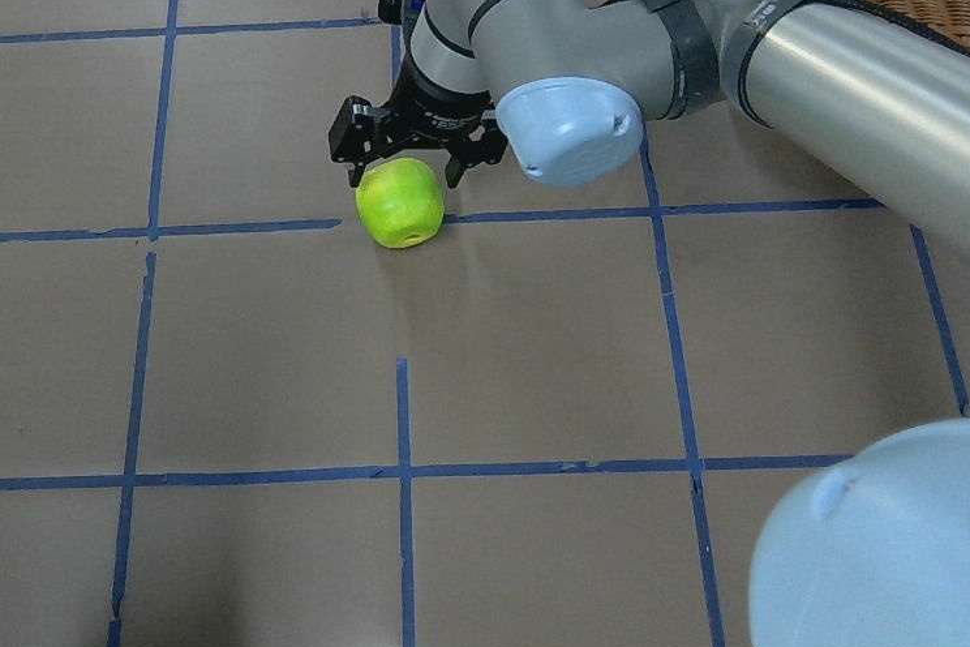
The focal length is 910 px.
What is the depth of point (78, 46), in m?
0.990
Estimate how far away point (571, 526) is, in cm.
76.3
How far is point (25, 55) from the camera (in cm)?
99.1
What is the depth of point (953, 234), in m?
0.382
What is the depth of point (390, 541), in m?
0.764
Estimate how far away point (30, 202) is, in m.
0.913
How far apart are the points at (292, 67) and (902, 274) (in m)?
0.624
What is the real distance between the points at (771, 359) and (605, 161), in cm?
36.9
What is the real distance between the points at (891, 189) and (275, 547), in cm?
55.4
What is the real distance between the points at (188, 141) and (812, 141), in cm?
63.3
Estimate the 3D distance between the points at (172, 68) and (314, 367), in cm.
37.4
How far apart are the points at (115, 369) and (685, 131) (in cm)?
59.7
